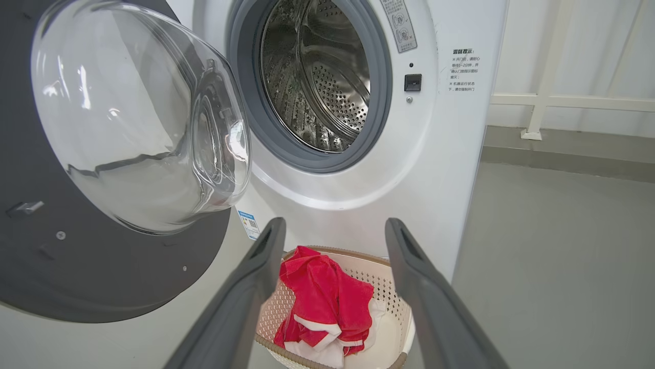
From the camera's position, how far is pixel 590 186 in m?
0.907

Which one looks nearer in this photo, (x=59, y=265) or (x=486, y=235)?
(x=59, y=265)

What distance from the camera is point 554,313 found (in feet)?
1.797

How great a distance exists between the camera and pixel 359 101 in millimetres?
820

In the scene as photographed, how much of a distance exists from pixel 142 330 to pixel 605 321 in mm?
1118

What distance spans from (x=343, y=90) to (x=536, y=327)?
32.34 inches

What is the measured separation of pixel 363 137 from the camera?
1.469ft

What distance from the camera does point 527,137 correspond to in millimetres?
1095

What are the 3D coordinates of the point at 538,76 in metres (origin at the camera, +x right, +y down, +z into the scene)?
(0.917, -0.557, 1.048)

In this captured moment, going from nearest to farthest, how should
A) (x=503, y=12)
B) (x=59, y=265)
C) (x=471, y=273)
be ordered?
1. (x=59, y=265)
2. (x=503, y=12)
3. (x=471, y=273)

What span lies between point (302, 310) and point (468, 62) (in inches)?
19.70

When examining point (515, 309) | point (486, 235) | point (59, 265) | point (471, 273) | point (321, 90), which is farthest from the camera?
point (321, 90)

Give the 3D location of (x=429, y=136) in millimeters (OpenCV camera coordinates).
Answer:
(154, -103, 376)

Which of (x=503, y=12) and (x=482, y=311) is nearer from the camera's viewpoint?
(x=503, y=12)

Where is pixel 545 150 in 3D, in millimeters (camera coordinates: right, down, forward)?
(901, -226, 1007)

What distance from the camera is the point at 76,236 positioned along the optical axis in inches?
9.13

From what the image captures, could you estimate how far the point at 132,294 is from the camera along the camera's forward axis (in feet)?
0.948

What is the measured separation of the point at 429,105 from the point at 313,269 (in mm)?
353

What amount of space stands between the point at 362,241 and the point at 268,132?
1.111ft

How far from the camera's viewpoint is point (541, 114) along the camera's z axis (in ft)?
3.472

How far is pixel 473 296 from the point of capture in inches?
24.15

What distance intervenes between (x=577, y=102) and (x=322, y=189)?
1.208 m
